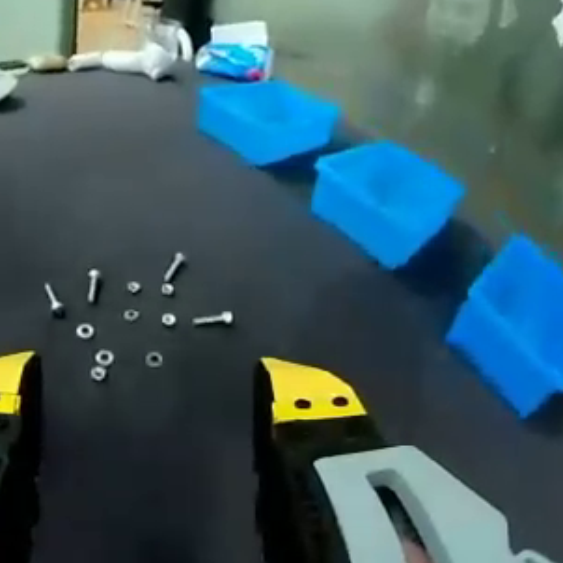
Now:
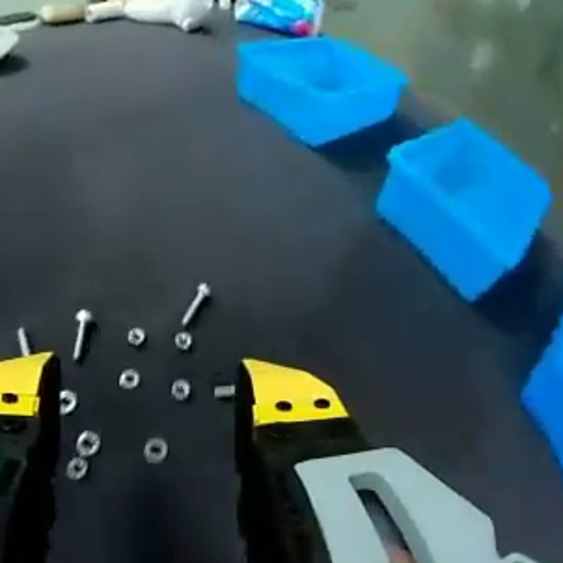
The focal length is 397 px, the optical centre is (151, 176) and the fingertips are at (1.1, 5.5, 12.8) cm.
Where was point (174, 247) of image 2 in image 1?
[152, 239]
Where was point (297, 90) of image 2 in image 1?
[247, 122]
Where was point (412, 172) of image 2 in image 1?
[339, 178]
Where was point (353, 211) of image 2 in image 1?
[292, 212]
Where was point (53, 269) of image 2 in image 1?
[48, 271]
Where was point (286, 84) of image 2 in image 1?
[238, 118]
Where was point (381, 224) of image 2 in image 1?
[316, 220]
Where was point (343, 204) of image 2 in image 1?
[285, 207]
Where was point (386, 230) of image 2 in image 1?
[320, 223]
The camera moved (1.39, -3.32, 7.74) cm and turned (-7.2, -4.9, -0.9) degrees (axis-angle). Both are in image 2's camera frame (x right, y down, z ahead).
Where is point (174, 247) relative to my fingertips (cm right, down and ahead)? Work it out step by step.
In image 1: (152, 239)
Lens distortion: small
With the camera's turn undone = (152, 239) rotated by (7.2, 4.9, 0.9) degrees = (185, 189)
Shift in y = 189 - 247 = -58 px
Pixels from centre = 189 - 176 = 13 px
Depth = (focal length * move down - pixels from centre * move ahead) / shift = (397 * (-3.32) - 13 * 7.74) / (-58) = (-1318.04 - 100.62) / (-58) = -1418.66 / (-58) = 24.5 cm
Right of the camera = (x - centre x) * depth / focal length = (174 - 151) * 24.5 / 397 = 1.4 cm
Down from the camera = (y - centre y) * depth / focal length = (247 - 176) * 24.5 / 397 = 4.4 cm
From the fingertips = (right, down, depth) - fingertips = (1.4, 4.4, 24.5) - (1.1, 5.5, 12.8) = (0.3, -1.1, 11.7) cm
Between the fingers? no
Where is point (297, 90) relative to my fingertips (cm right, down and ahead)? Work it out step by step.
In image 1: (247, 122)
Lens distortion: too large to triangulate
Depth by eye ≈ 31.9 cm
Right of the camera ≈ 12.5 cm
Down from the camera ≈ -7.4 cm
From the fingertips = (right, down, depth) - fingertips = (12.5, -7.4, 31.9) - (1.1, 5.5, 12.8) = (11.4, -12.9, 19.1) cm
Between the fingers? no
